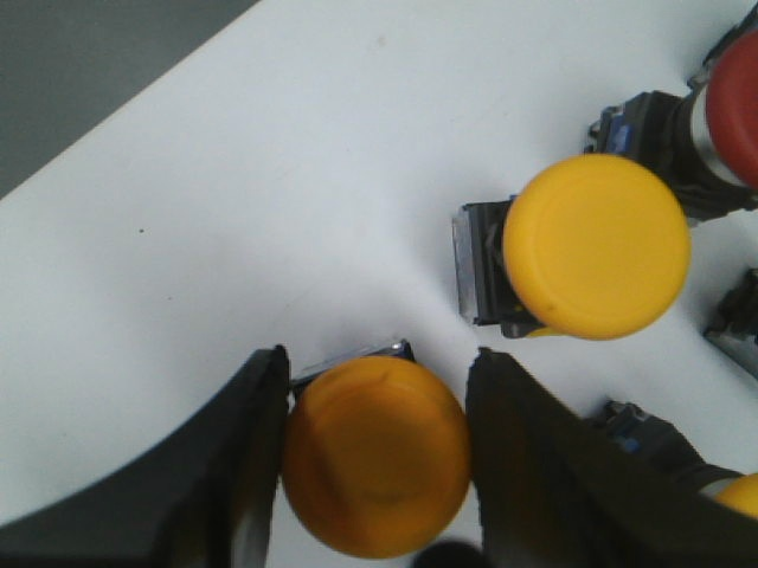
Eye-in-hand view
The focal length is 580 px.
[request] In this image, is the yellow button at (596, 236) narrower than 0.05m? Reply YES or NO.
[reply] YES
